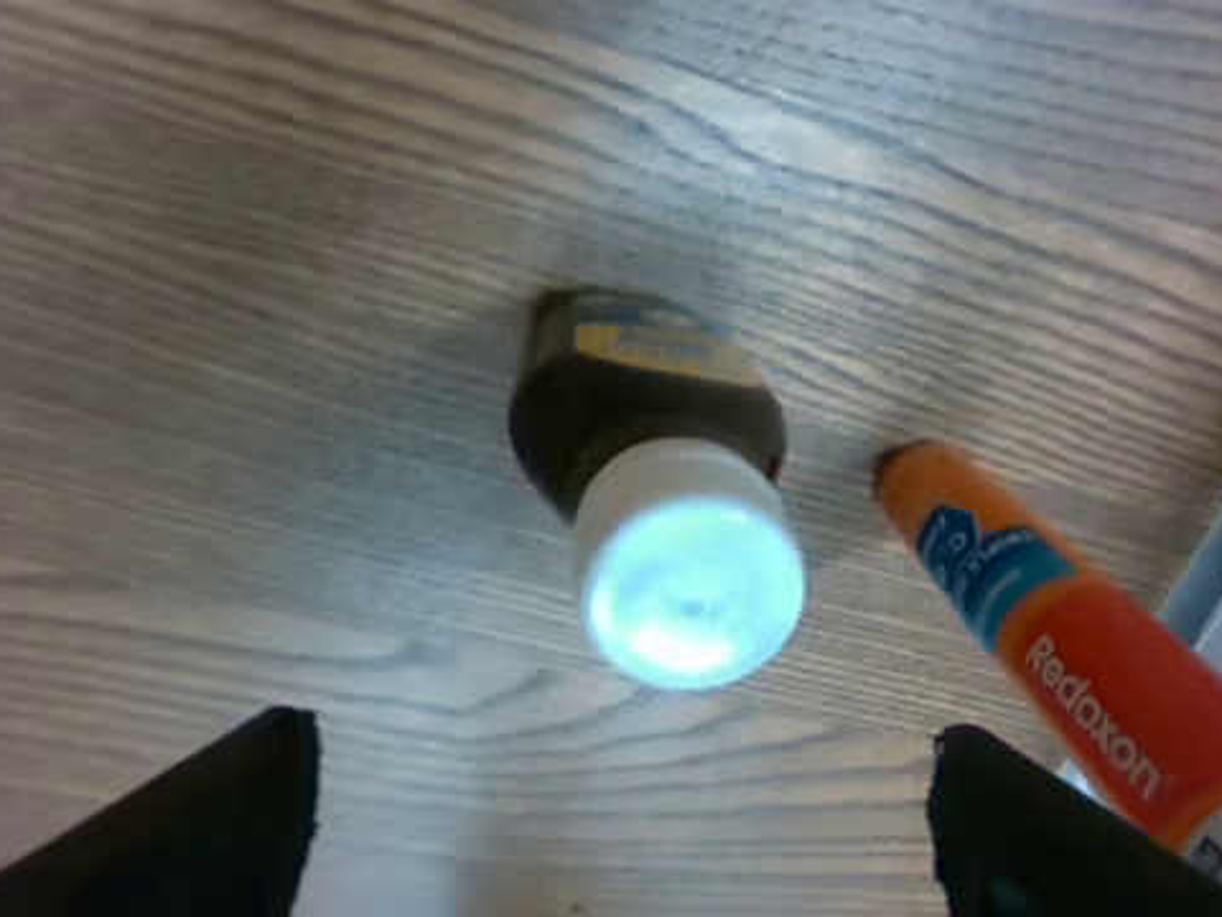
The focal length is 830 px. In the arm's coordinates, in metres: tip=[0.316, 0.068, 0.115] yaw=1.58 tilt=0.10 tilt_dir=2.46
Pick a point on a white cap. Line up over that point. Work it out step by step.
White cap: pixel (688, 564)
Spot straight below the gripper: (607, 674)
Gap right in the picture ≈ 0.010 m
Gap up in the picture ≈ 0.017 m
Picture right, in the arm's axes = (cos(yaw), sin(yaw)) = (cos(1.58), sin(1.58)) = (-0.009, 1.000)
Picture up, in the arm's axes = (-sin(yaw), cos(yaw)) = (-1.000, -0.009)
Move = gap right * picture right + gap up * picture up = 0.010 * (-0.009, 1.000) + 0.017 * (-1.000, -0.009) = (-0.017, 0.010) m
New position = tip + move = (0.316, 0.068) + (-0.017, 0.010) = (0.299, 0.078) m
Distance to move = sqrt((-0.017)^2 + 0.010^2) = 0.01972 m
Lined up to begin with (within 0.02 m)? 0.01972 < 0.02, so yes
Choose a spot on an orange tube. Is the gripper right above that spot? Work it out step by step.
Orange tube: pixel (1174, 742)
Spot straight below the gripper: (607, 674)
Gap right in the picture ≈ 0.085 m
Gap up in the picture ≈ -0.017 m
Picture right, in the arm's axes = (cos(yaw), sin(yaw)) = (cos(1.58), sin(1.58)) = (-0.009, 1.000)
Picture up, in the arm's axes = (-sin(yaw), cos(yaw)) = (-1.000, -0.009)
Move = gap right * picture right + gap up * picture up = 0.085 * (-0.009, 1.000) + (-0.017) * (-1.000, -0.009) = (0.016, 0.085) m
New position = tip + move = (0.316, 0.068) + (0.016, 0.085) = (0.332, 0.153) m
Distance to move = sqrt(0.016^2 + 0.085^2) = 0.086 m
Lined up (within 0.02 m)? 0.086 >= 0.02, so no
